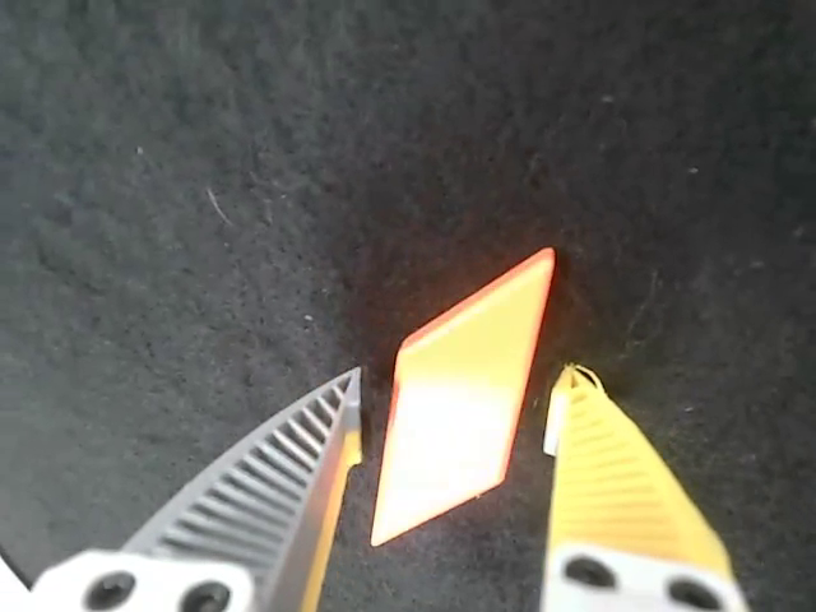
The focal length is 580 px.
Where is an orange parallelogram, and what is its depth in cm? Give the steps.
Position in the image: (478, 337)
Opposite edges: (394, 381), (520, 410)
Size in pixels = √((520 - 394)² + (410 - 381)²) = 129 px
Actual size ≈ 2.7 cm
Depth = focal length · actual size / size in pixels = 580 · 2.7 / 129 = 12.1 cm
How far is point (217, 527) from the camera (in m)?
0.08
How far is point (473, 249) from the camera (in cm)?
11.0
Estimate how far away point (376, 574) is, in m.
0.15
